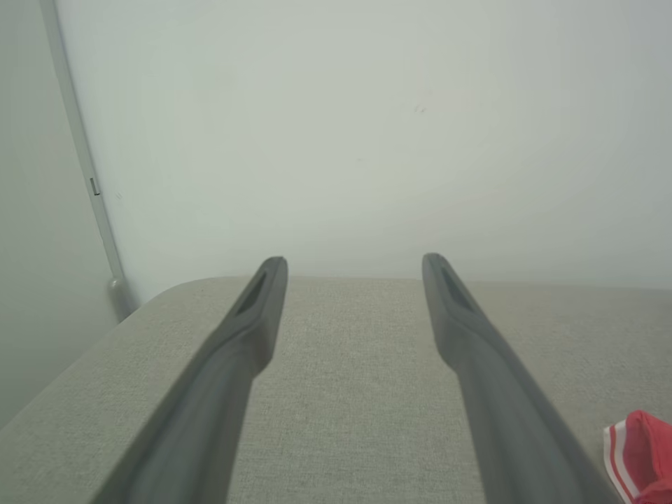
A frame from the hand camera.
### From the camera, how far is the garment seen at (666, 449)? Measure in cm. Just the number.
20.7

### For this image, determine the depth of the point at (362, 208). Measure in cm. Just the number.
68.7

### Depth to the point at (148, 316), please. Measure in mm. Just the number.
480

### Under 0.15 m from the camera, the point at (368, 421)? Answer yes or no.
No

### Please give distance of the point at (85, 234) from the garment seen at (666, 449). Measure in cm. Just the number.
93.2

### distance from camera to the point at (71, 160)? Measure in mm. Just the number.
697

